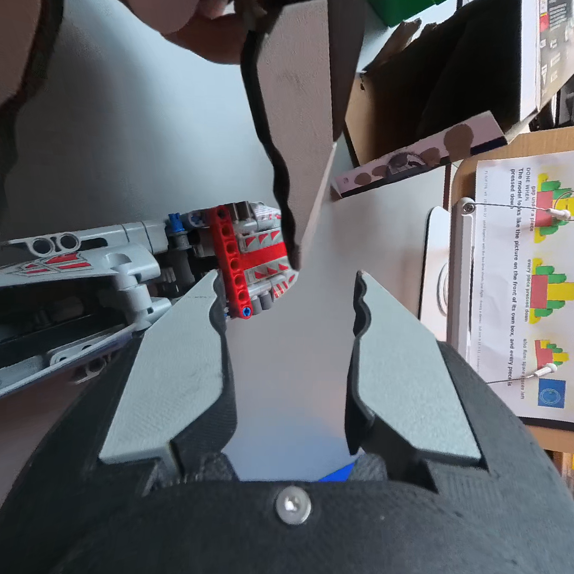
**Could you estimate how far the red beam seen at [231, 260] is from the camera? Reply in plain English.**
It's roughly 5.7in from the lens.

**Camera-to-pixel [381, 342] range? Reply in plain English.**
Depth: 3.5in.

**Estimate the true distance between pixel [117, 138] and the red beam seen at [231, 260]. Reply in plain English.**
That's roughly 4.2in.

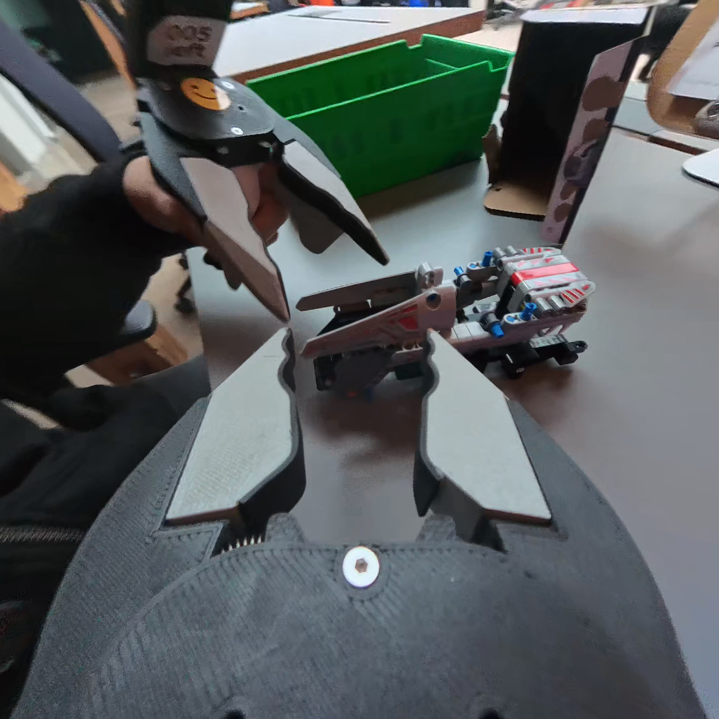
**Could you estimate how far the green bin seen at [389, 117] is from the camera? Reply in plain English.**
It's roughly 13.1in from the lens.

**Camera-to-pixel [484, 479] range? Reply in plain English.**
Depth: 2.7in.

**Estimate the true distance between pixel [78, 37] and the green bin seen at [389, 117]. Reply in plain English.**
That's roughly 275.7in.

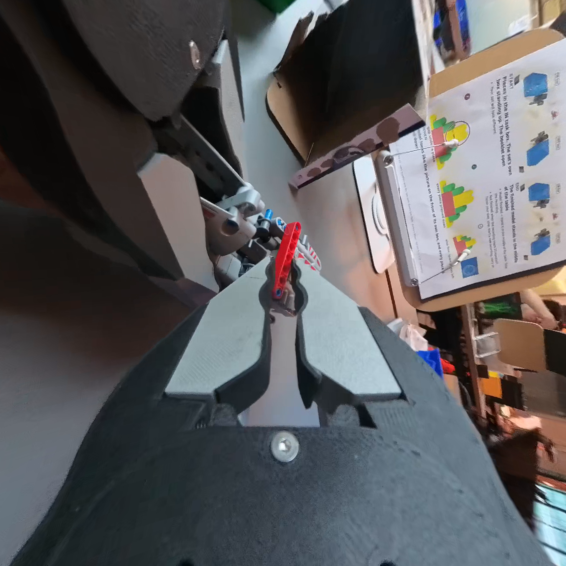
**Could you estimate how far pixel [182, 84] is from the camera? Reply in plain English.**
It's roughly 2.5in from the lens.

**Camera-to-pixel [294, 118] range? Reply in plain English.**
Depth: 11.7in.

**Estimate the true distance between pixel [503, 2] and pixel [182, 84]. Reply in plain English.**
That's roughly 261.9in.

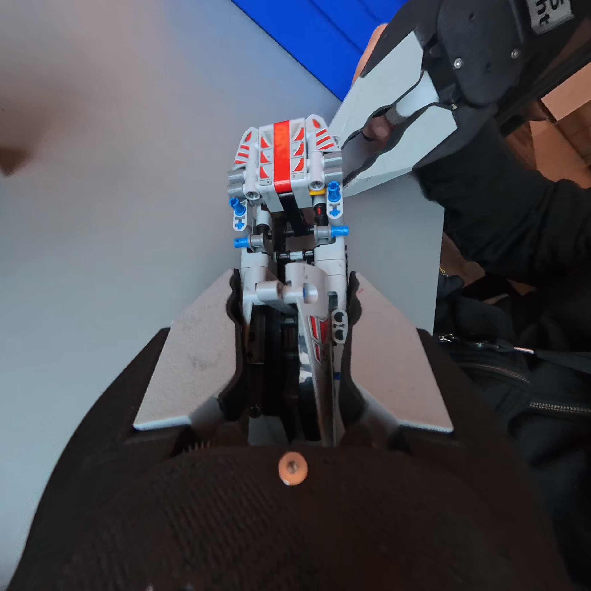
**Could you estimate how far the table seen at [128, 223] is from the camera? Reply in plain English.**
It's roughly 6.1in from the lens.

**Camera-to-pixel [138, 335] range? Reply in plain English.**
Depth: 5.5in.

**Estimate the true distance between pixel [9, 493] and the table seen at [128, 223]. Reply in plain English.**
That's roughly 5.4in.

